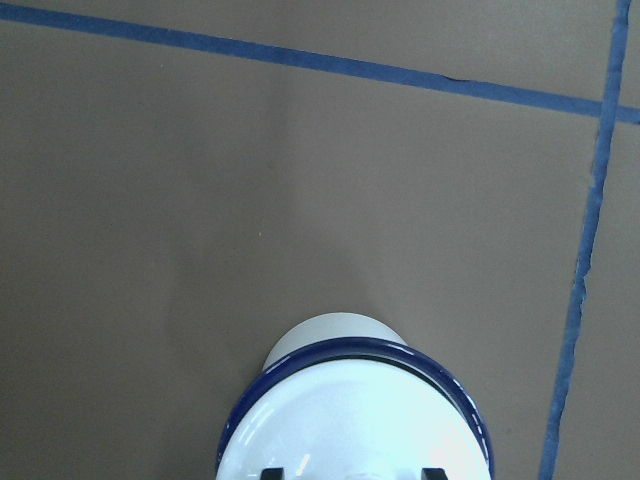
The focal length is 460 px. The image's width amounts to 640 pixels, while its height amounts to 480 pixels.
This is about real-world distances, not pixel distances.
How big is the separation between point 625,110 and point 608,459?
0.218 metres

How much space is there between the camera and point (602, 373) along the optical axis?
288mm

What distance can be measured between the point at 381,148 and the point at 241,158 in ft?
0.278

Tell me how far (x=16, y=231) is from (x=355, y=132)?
0.699ft

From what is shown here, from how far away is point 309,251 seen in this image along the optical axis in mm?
282

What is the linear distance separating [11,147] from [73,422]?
0.560 feet

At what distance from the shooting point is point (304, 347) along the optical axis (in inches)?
7.38

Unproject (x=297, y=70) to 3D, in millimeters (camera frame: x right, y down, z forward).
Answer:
(-14, -103, 279)

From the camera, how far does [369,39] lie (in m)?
0.279

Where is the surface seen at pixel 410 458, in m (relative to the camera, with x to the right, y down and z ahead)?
(0.031, 0.073, 0.157)

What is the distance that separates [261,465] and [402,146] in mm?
194

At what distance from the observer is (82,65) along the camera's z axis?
0.911 ft

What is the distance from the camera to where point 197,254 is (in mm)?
281

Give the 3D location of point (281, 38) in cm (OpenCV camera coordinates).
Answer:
(-2.3, -12.2, 27.9)

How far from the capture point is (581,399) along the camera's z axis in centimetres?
28.8

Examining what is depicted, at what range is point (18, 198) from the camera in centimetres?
27.9

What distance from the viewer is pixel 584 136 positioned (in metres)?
0.283

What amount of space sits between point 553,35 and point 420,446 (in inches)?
9.99
